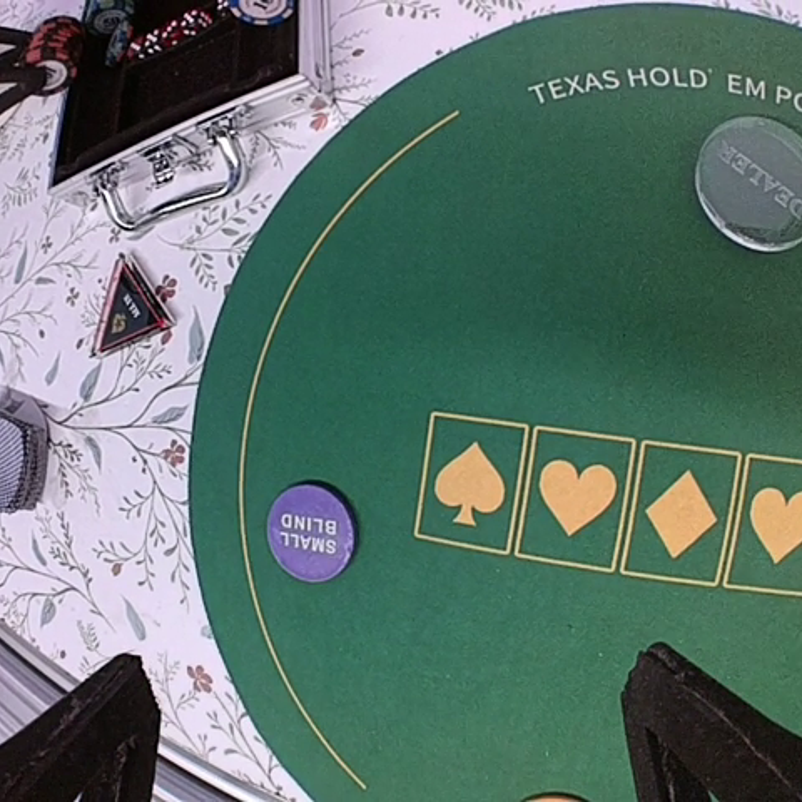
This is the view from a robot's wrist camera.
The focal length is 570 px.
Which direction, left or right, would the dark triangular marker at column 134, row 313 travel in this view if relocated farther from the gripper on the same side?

left

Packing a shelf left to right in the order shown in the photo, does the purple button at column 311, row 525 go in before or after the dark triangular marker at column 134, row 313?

after

